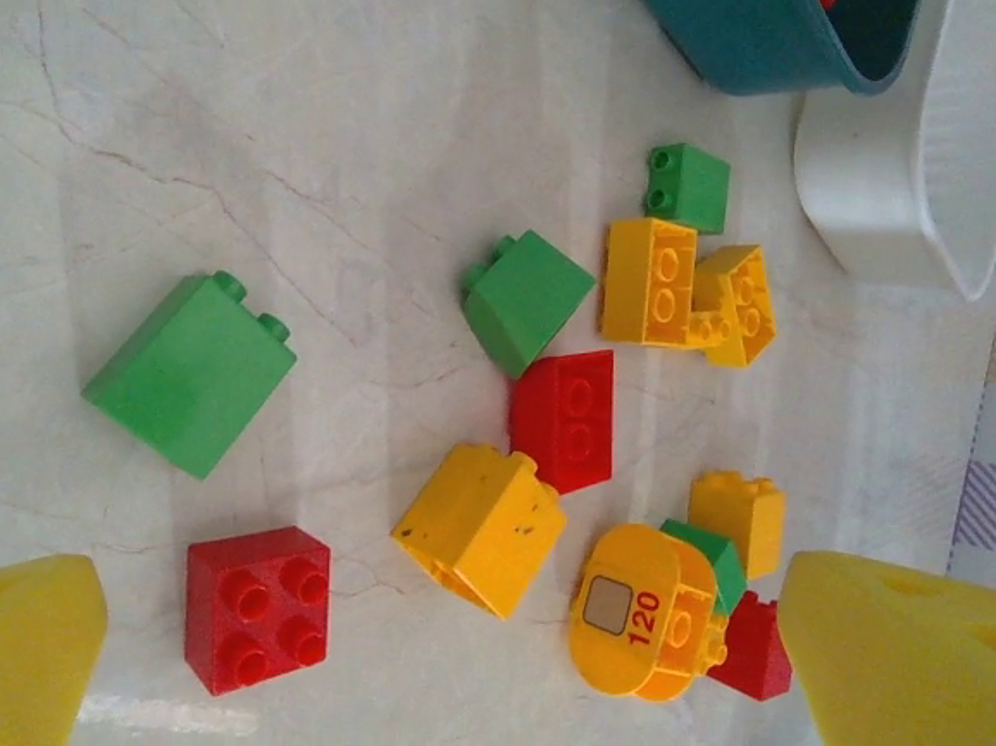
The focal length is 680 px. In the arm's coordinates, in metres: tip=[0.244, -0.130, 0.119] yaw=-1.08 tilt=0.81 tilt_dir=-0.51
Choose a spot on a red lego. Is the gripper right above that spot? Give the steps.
Red lego: pixel (259, 586)
Going straight down, the gripper lands at: (193, 473)
Gap right in the picture: about 0.011 m
Gap up in the picture: about -0.028 m
Picture right, in the arm's axes = (cos(yaw), sin(yaw)) = (cos(-1.08), sin(-1.08)) = (0.471, -0.882)
Picture up, in the arm's axes = (-sin(yaw), cos(yaw)) = (0.882, 0.471)
Move = gap right * picture right + gap up * picture up = 0.011 * (0.471, -0.882) + (-0.028) * (0.882, 0.471) = (-0.020, -0.023) m
New position = tip + move = (0.244, -0.130) + (-0.020, -0.023) = (0.224, -0.153) m
Distance to move = sqrt((-0.020)^2 + (-0.023)^2) = 0.030 m
Lined up (within 0.02 m)? 0.030 >= 0.02, so no
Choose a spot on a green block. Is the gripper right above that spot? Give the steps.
Green block: pixel (200, 366)
Going straight down, the gripper lands at: (193, 473)
Gap right in the picture: about 0.002 m
Gap up in the picture: about 0.025 m
Picture right, in the arm's axes = (cos(yaw), sin(yaw)) = (cos(-1.08), sin(-1.08)) = (0.471, -0.882)
Picture up, in the arm's axes = (-sin(yaw), cos(yaw)) = (0.882, 0.471)
Move = gap right * picture right + gap up * picture up = 0.002 * (0.471, -0.882) + 0.025 * (0.882, 0.471) = (0.023, 0.010) m
New position = tip + move = (0.244, -0.130) + (0.023, 0.010) = (0.267, -0.120) m
Distance to move = sqrt(0.023^2 + 0.010^2) = 0.025 m
Lined up (within 0.02 m)? 0.025 >= 0.02, so no
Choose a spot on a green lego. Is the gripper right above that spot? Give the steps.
Green lego: pixel (688, 185)
Going straight down, the gripper lands at: (193, 473)
Gap right in the picture: about 0.205 m
Gap up in the picture: about 0.087 m
Picture right, in the arm's axes = (cos(yaw), sin(yaw)) = (cos(-1.08), sin(-1.08)) = (0.471, -0.882)
Picture up, in the arm's axes = (-sin(yaw), cos(yaw)) = (0.882, 0.471)
Move = gap right * picture right + gap up * picture up = 0.205 * (0.471, -0.882) + 0.087 * (0.882, 0.471) = (0.173, -0.140) m
New position = tip + move = (0.244, -0.130) + (0.173, -0.140) = (0.417, -0.270) m
Distance to move = sqrt(0.173^2 + (-0.140)^2) = 0.223 m
Lined up (within 0.02 m)? 0.223 >= 0.02, so no
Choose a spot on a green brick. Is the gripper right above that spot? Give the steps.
Green brick: pixel (717, 548)
Going straight down, the gripper lands at: (193, 473)
Gap right in the picture: about 0.218 m
Gap up in the picture: about -0.069 m
Picture right, in the arm's axes = (cos(yaw), sin(yaw)) = (cos(-1.08), sin(-1.08)) = (0.471, -0.882)
Picture up, in the arm's axes = (-sin(yaw), cos(yaw)) = (0.882, 0.471)
Move = gap right * picture right + gap up * picture up = 0.218 * (0.471, -0.882) + (-0.069) * (0.882, 0.471) = (0.042, -0.225) m
New position = tip + move = (0.244, -0.130) + (0.042, -0.225) = (0.286, -0.355) m
Distance to move = sqrt(0.042^2 + (-0.225)^2) = 0.229 m
Lined up (within 0.02 m)? 0.229 >= 0.02, so no
